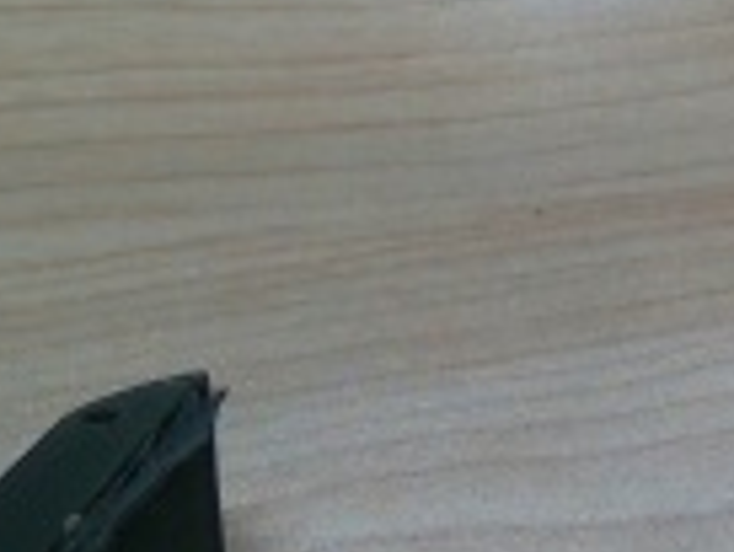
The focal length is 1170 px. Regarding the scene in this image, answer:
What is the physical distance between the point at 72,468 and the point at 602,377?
5.8cm

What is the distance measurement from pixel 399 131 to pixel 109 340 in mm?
39

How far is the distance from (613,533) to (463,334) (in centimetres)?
2.6

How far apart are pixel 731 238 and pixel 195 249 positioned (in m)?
0.06

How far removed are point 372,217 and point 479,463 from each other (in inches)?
1.22

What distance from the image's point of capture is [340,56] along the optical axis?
0.14 m

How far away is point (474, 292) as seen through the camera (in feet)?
0.40

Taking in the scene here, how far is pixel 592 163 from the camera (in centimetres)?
13.2

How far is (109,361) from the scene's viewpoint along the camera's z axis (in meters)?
0.12

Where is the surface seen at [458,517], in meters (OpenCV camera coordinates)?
(0.009, 0.023, 0.109)

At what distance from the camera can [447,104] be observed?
0.448ft

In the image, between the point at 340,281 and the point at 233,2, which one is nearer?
the point at 340,281

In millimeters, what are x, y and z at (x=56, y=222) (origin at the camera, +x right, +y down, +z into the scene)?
(-32, -5, 128)

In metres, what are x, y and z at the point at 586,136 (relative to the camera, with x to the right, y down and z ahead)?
(0.026, -0.016, 0.134)

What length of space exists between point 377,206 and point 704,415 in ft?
0.14

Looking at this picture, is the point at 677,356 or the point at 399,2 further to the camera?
the point at 399,2

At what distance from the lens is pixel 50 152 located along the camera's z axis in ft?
0.44

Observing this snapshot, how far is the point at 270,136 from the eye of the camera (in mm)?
134

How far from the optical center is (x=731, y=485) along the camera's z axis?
4.33 inches

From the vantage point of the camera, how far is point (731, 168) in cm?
13.1
